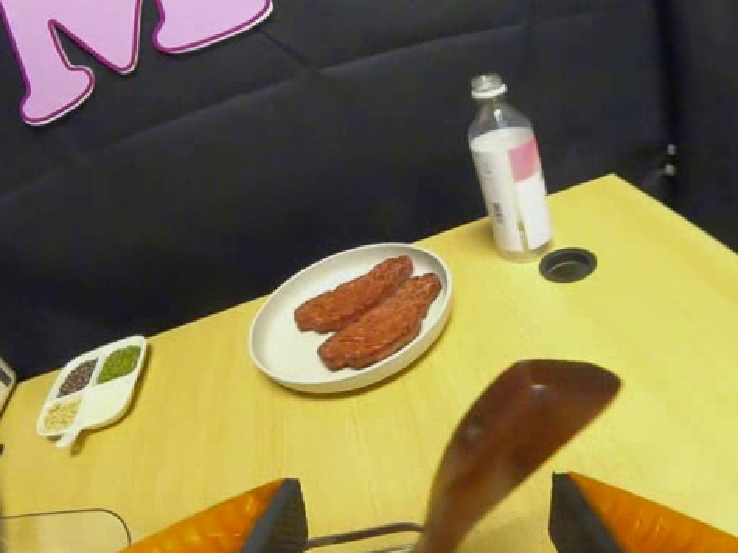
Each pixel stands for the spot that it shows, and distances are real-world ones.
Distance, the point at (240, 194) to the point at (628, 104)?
About 60.5 cm apart.

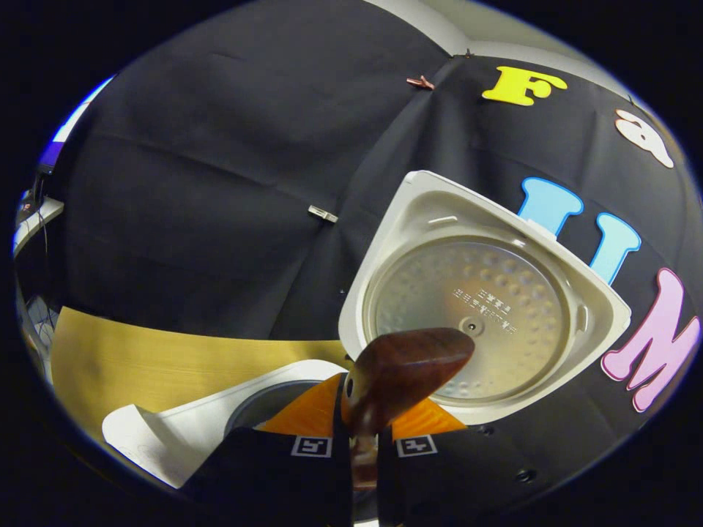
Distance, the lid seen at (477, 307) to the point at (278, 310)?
About 91.0 cm apart.

